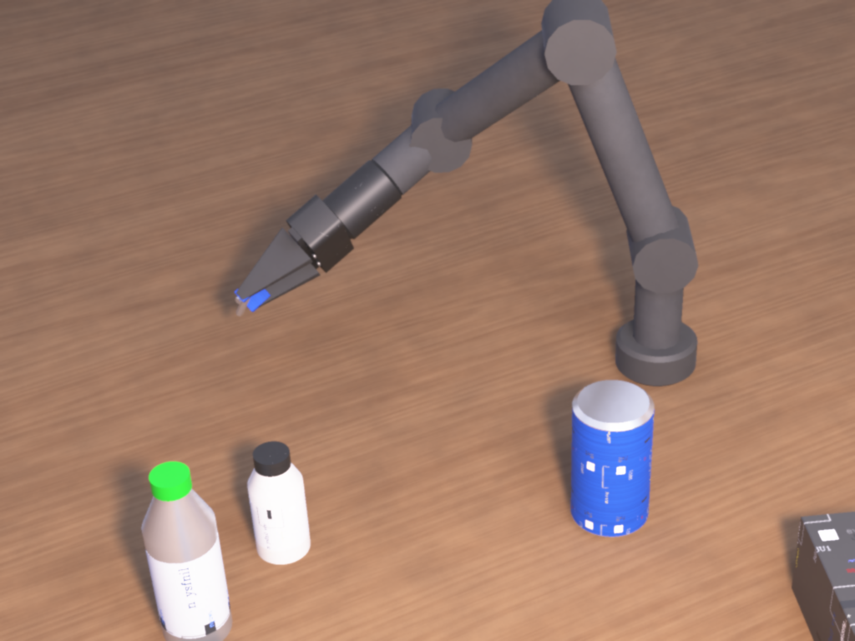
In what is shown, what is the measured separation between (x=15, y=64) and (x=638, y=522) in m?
1.277

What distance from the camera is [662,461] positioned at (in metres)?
1.304

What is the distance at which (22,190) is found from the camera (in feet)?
5.827

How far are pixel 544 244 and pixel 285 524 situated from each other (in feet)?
1.809

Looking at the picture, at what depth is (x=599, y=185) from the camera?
1.724 metres

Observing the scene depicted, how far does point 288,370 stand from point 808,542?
55.5cm

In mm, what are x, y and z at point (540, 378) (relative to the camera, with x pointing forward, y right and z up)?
(1415, 110, -56)

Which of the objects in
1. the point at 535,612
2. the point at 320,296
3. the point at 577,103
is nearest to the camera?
the point at 535,612

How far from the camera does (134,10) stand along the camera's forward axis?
2239 millimetres

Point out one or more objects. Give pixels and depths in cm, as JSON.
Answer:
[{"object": "can", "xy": [611, 457], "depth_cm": 117.2}]

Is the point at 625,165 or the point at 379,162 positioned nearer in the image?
the point at 625,165

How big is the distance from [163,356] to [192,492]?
0.408 meters

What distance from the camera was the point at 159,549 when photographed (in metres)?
1.082

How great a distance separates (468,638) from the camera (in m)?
1.139

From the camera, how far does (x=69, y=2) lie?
2.280 m

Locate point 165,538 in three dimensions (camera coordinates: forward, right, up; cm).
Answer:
(107.8, -19.3, -16.1)

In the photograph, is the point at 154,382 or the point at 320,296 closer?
the point at 154,382

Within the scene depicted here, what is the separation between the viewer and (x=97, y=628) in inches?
45.87
